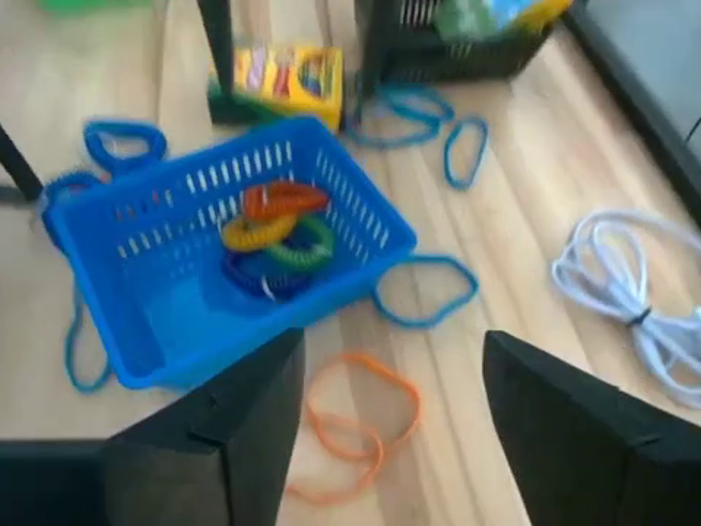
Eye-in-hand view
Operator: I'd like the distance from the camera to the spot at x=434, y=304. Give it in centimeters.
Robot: 29.1 cm.
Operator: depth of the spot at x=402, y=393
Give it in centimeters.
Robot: I'd say 25.8 cm.
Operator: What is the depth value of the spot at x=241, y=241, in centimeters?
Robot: Looks like 27.1 cm.
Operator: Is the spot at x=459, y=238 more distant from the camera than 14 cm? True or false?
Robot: True.
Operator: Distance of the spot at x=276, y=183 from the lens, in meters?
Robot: Maybe 0.300 m.
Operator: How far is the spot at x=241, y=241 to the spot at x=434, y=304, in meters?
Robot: ~0.121 m
